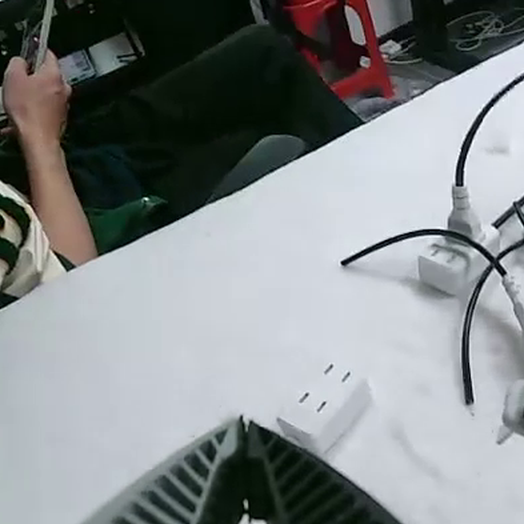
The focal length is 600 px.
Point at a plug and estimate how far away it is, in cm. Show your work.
Position in the image: (328, 406)
Endpoints: (304, 388), (349, 428)
Size in the image = √((349 − 304)² + (428 − 388)²) = 60 px
Real size ≈ 2.8 cm
Depth = focal length × real size / size in the image = 600 × 2.8 / 60 = 28.0 cm
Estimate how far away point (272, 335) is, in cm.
33.2
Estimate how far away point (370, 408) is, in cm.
29.0
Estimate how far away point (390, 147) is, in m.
0.41
